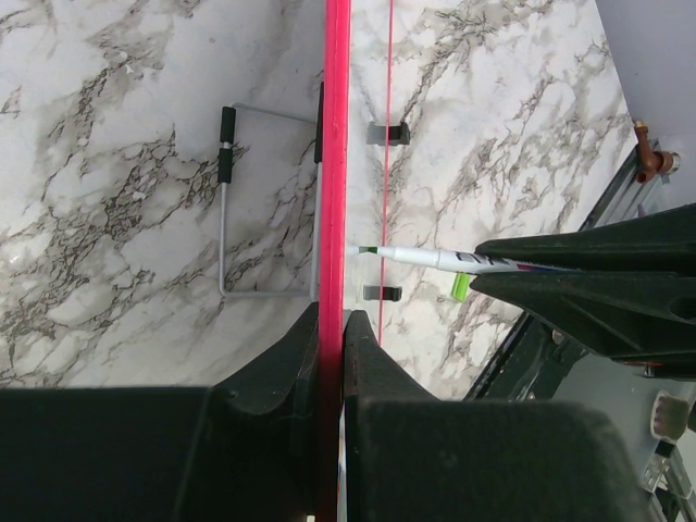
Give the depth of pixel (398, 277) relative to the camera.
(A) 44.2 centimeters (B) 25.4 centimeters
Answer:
(A)
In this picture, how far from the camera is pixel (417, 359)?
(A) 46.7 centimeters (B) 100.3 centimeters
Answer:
(A)
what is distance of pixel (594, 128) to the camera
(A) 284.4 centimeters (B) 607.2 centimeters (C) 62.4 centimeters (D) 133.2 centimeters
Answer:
(C)
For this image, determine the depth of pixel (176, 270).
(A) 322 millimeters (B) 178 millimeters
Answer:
(A)
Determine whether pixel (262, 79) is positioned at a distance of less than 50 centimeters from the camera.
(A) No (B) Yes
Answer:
(B)
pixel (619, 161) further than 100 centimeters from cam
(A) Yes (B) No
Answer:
(B)
